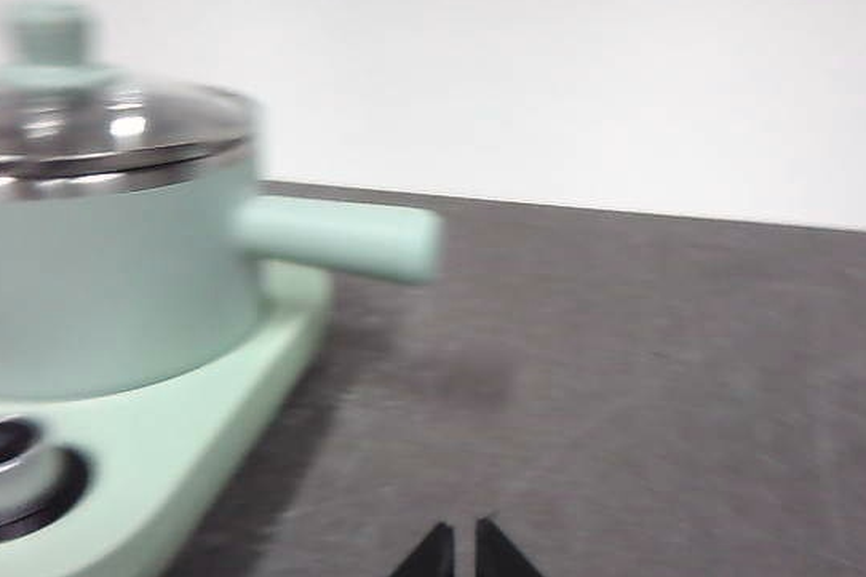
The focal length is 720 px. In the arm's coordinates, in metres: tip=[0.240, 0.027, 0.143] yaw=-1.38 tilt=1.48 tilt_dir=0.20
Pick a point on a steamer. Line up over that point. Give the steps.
Steamer: pixel (91, 264)
Going straight down, the gripper lands: below the picture
Offset right in the picture ≈ -0.135 m
Offset up in the picture ≈ 0.154 m
Picture right, in the arm's axes = (cos(yaw), sin(yaw)) = (cos(-1.38), sin(-1.38)) = (0.190, -0.982)
Picture up, in the arm's axes = (-sin(yaw), cos(yaw)) = (0.982, 0.190)
Move = offset right * picture right + offset up * picture up = -0.135 * (0.190, -0.982) + 0.154 * (0.982, 0.190) = (0.126, 0.162) m
Target = tip + move = (0.240, 0.027) + (0.126, 0.162) = (0.366, 0.189) m
Distance to move = sqrt(0.126^2 + 0.162^2) = 0.205 m
Already lined up (within 0.02 m)? 0.205 >= 0.02, so no
